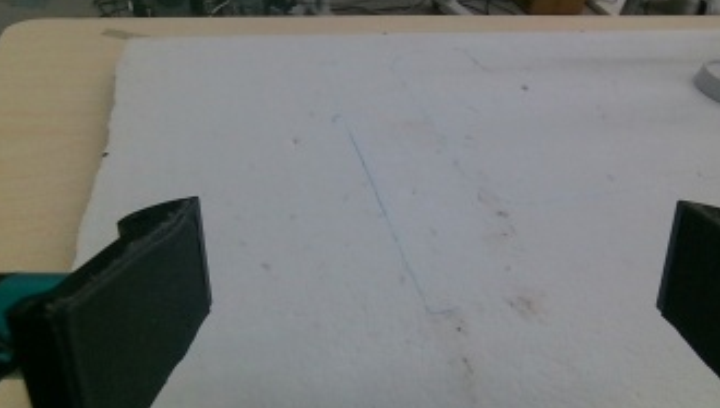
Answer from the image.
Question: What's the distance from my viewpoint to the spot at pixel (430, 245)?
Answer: Approx. 0.22 metres.

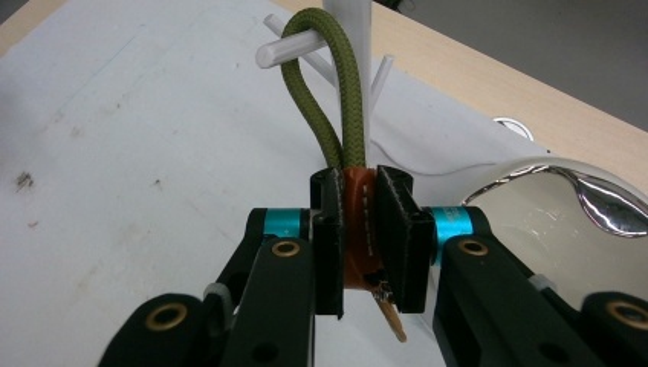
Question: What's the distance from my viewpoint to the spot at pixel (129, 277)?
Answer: Approx. 0.31 metres.

